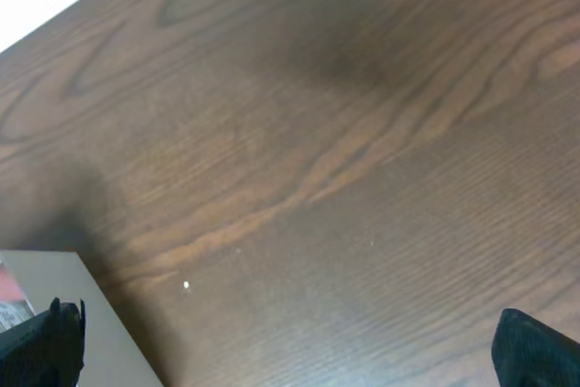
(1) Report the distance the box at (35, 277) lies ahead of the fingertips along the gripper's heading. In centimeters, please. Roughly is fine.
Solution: 22 cm.
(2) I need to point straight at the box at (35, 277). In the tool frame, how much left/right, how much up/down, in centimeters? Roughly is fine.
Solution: 22 cm left, 15 cm down.
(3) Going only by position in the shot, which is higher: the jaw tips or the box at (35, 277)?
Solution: The box at (35, 277).
